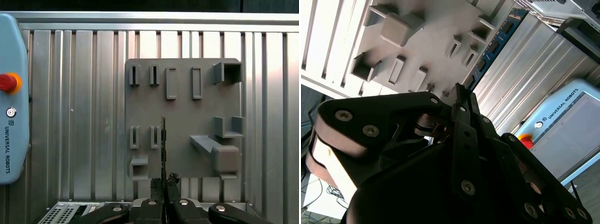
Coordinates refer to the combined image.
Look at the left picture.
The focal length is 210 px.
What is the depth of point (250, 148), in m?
0.38
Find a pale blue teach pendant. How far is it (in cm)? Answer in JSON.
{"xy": [2, 130], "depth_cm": 35.0}
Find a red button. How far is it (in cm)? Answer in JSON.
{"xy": [6, 82], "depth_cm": 33.2}
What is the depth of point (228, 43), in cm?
38.9
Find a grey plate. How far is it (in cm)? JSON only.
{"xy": [185, 114], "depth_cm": 37.9}
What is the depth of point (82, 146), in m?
0.38
